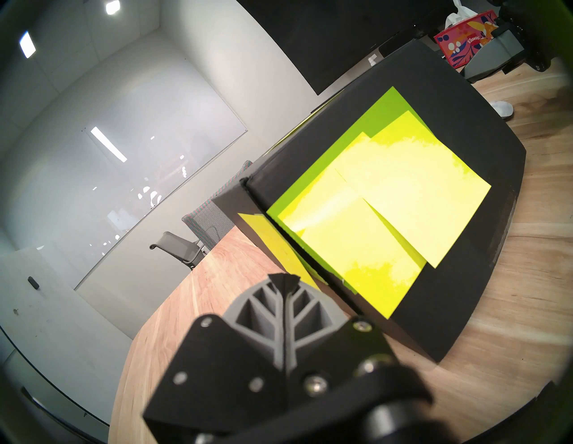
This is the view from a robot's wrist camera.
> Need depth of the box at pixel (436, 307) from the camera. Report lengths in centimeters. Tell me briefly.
11.1 centimetres from the camera.
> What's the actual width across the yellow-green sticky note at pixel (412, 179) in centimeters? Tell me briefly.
7.5 centimetres or so.
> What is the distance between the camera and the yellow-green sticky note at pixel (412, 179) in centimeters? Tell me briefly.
12.1 centimetres, roughly.
